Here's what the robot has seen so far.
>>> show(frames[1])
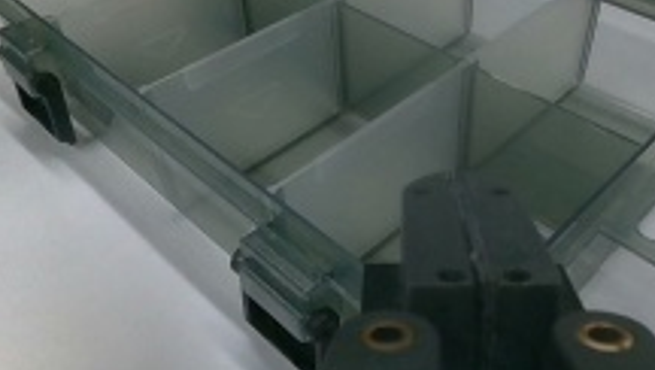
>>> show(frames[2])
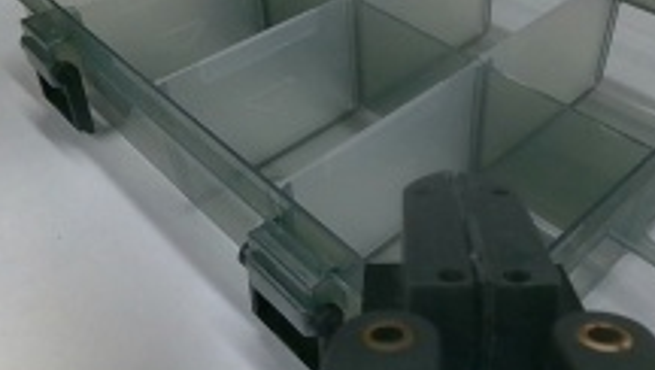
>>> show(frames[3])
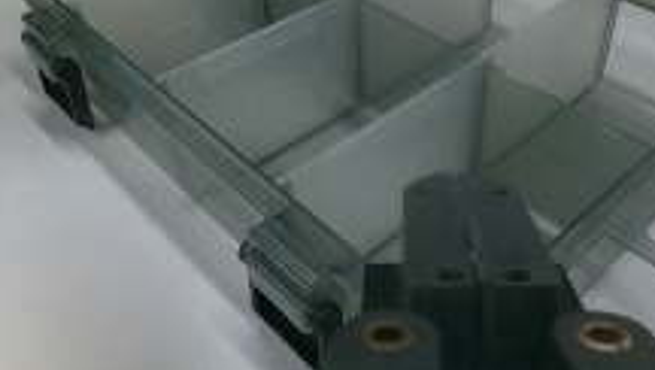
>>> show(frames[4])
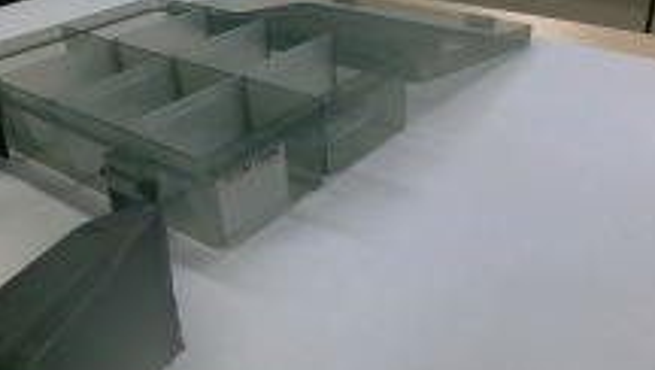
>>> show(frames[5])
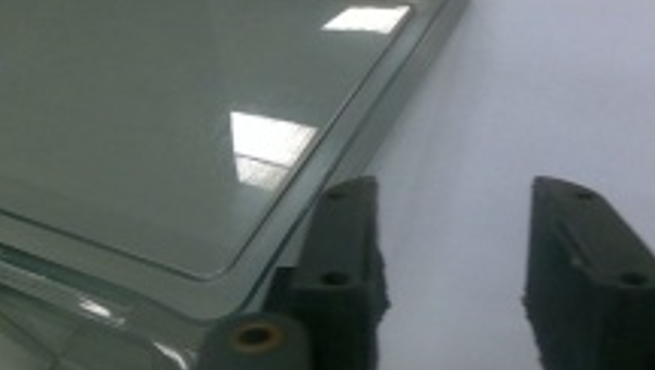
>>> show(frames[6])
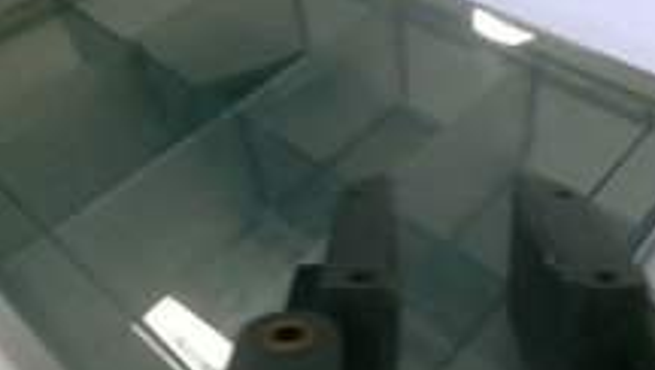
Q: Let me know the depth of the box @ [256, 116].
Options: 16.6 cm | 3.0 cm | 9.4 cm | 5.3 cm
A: 16.6 cm
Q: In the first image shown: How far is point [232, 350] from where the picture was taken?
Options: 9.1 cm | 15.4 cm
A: 15.4 cm
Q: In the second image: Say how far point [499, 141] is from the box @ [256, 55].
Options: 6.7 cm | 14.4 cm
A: 6.7 cm
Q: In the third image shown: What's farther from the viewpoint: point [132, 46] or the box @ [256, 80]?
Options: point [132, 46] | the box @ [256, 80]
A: point [132, 46]
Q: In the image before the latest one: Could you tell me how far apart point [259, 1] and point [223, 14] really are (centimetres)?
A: 1.2 cm.
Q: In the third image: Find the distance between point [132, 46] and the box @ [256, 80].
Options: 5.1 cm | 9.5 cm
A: 5.1 cm
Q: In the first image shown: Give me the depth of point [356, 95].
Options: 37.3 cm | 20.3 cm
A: 20.3 cm
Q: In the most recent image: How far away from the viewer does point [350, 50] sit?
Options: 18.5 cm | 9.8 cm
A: 18.5 cm
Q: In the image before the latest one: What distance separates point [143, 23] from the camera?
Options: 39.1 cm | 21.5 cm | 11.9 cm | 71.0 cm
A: 21.5 cm
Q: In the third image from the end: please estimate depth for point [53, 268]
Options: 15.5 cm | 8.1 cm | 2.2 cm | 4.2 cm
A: 8.1 cm
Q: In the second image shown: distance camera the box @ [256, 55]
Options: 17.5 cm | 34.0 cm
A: 17.5 cm
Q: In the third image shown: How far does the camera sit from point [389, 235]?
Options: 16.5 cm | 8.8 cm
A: 16.5 cm
